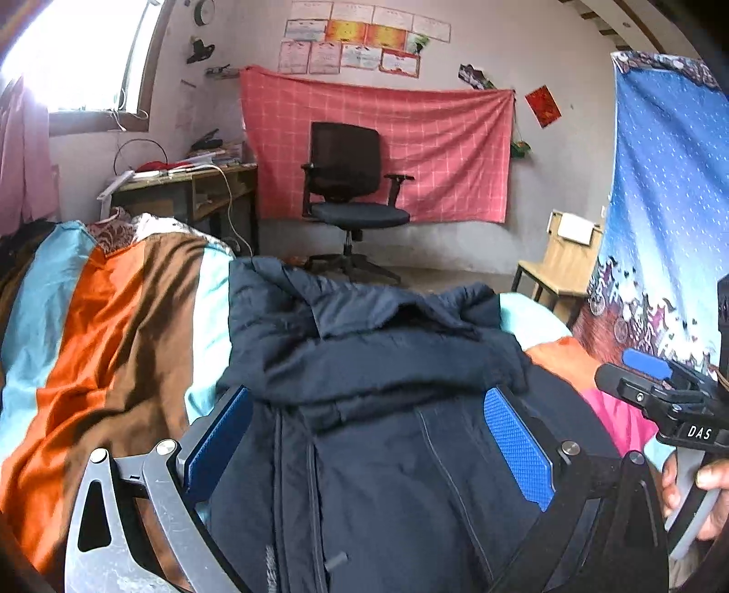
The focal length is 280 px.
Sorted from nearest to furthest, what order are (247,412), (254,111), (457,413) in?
(247,412) < (457,413) < (254,111)

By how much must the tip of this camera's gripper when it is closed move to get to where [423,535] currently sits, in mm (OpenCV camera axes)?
(49, 156, 42)

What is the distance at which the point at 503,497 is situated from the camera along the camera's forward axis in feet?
0.649

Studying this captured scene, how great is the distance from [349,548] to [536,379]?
35.4cm

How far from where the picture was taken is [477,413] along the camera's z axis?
298 mm

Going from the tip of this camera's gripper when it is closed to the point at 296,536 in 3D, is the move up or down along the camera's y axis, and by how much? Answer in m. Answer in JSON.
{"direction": "down", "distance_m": 0.153}

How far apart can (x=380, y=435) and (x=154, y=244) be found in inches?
22.17

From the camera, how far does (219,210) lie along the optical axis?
93.2cm

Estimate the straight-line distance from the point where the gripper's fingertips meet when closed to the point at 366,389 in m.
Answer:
0.176

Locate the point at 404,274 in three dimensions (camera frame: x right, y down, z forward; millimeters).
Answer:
(273, -220, 1883)

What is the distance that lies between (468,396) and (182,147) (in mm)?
1569

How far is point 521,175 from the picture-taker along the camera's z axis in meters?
1.742

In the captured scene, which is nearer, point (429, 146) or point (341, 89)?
point (341, 89)

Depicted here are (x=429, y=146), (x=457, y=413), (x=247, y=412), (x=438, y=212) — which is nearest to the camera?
(x=247, y=412)

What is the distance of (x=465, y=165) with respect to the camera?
167.2cm

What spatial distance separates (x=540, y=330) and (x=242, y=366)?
58.5 centimetres

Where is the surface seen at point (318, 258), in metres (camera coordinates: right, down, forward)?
(-0.298, -0.311, 1.788)

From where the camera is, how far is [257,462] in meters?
0.231

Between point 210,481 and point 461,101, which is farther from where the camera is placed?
point 461,101

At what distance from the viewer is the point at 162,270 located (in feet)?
1.352

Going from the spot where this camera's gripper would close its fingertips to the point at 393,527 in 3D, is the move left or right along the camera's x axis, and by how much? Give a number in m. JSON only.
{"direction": "right", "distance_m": 0.024}

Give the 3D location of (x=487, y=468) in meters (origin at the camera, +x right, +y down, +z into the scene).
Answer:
(0.125, 0.163, 0.230)

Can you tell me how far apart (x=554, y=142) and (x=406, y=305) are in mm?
2361

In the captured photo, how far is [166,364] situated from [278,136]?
5.059ft

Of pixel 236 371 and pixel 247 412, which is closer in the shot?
pixel 247 412

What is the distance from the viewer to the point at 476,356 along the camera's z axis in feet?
1.147

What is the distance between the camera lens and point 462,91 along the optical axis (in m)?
1.391
